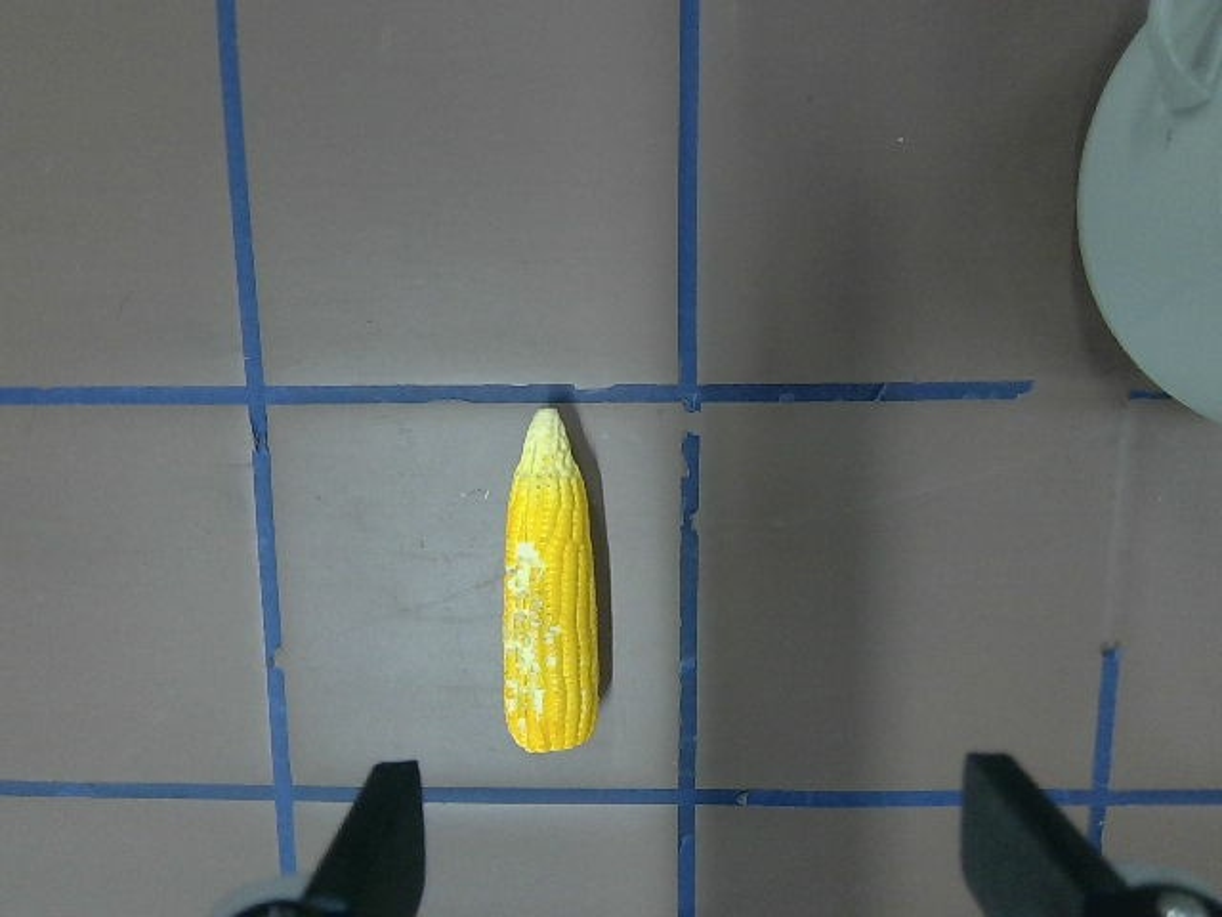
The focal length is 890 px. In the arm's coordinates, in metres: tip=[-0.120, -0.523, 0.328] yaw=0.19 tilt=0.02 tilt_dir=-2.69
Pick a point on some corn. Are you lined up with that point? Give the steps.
Corn: at (548, 625)
Going straight down, the gripper lands at: (654, 494)
Offset right in the picture ≈ -0.056 m
Offset up in the picture ≈ -0.060 m
Picture right, in the arm's axes = (cos(yaw), sin(yaw)) = (cos(0.19), sin(0.19)) = (0.982, 0.189)
Picture up, in the arm's axes = (-sin(yaw), cos(yaw)) = (-0.189, 0.982)
Move = offset right × picture right + offset up × picture up = -0.056 × (0.982, 0.189) + (-0.060) × (-0.189, 0.982) = (-0.044, -0.070) m
Target = tip + move = (-0.120, -0.523) + (-0.044, -0.070) = (-0.164, -0.593) m
Length of the move = √((-0.044)² + (-0.070)²) = 0.083 m
Lined up (within 0.02 m)? 0.083 ≥ 0.02, so no
